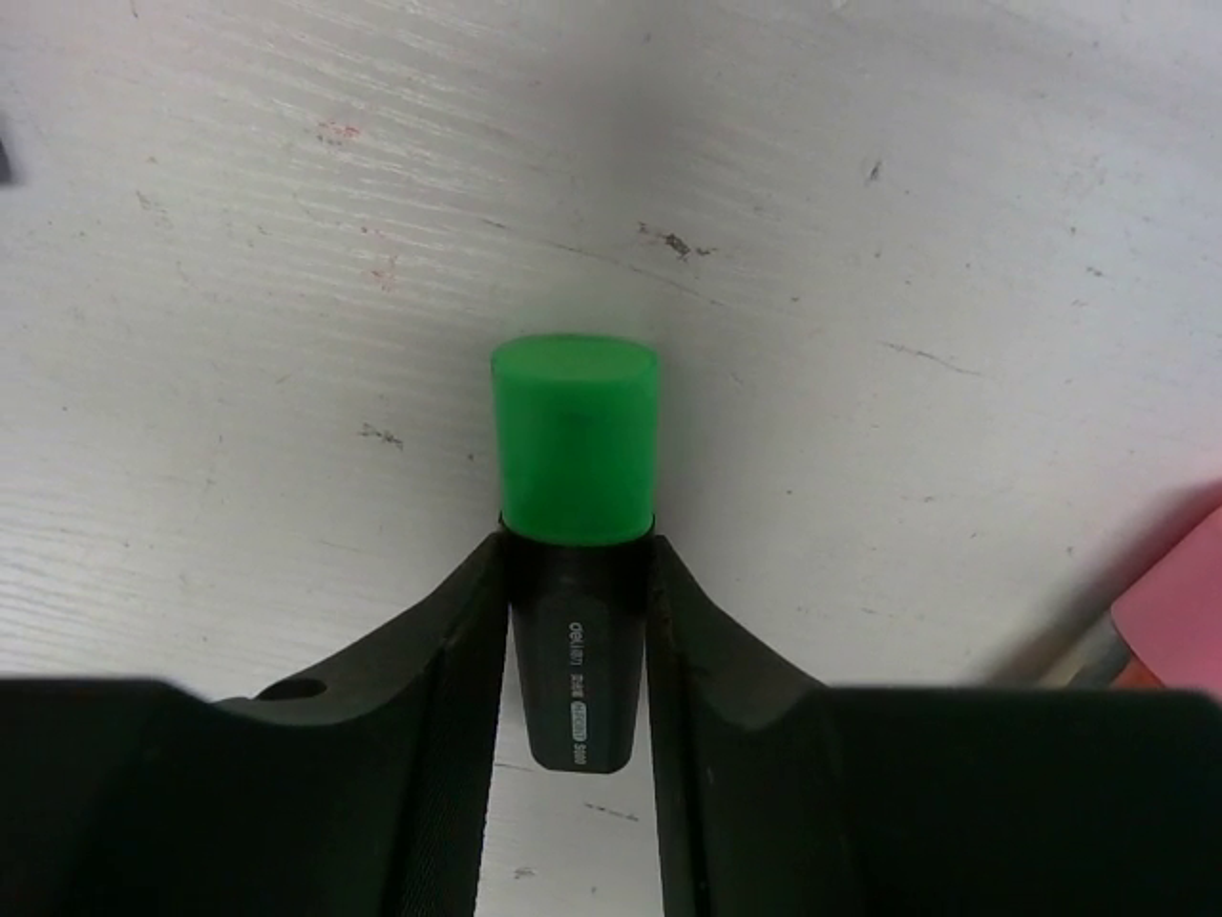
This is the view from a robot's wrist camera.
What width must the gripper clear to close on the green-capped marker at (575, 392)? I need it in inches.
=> 1.0 inches
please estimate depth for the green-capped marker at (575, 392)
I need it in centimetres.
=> 11.4 centimetres
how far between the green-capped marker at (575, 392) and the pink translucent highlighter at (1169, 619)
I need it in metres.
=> 0.114 metres
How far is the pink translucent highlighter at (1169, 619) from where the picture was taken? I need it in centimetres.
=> 13.2 centimetres
